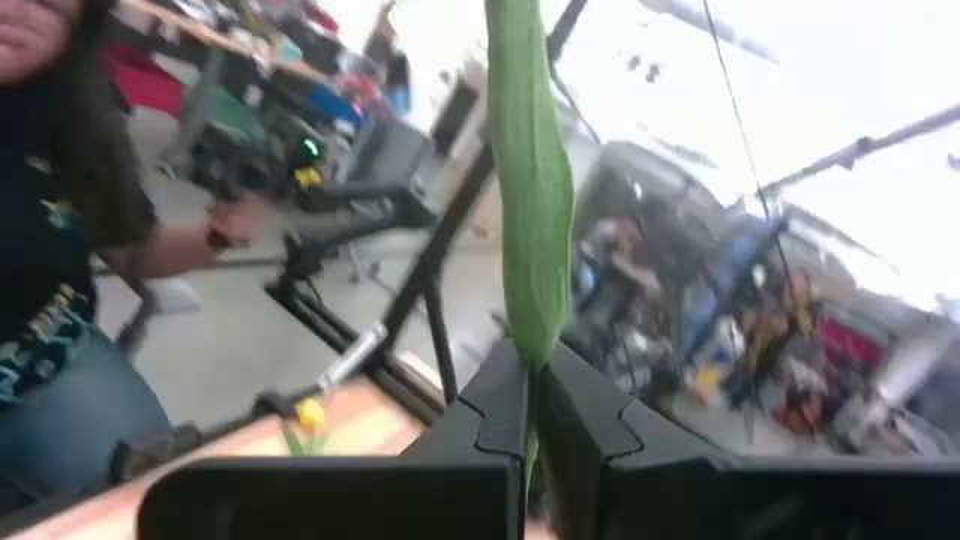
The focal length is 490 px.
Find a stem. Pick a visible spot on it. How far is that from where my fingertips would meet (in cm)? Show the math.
Where the fingertips would meet: pixel (528, 355), depth ≈ 10.9 cm
Stem: pixel (533, 197), depth ≈ 9.2 cm
Forward = object depth − fingertip depth = 9.2 − 10.9 = -1.7 cm
Right of the fingertips ≈ -0.1 cm
Down from the fingertips ≈ -3.3 cm
Distance = √(forward² + right² + down²) = √((-1.7)² + (-0.1)² + (-3.3)²) = 3.7 cm
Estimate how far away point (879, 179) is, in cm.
351.0
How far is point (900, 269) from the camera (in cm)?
360.7
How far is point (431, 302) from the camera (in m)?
0.85
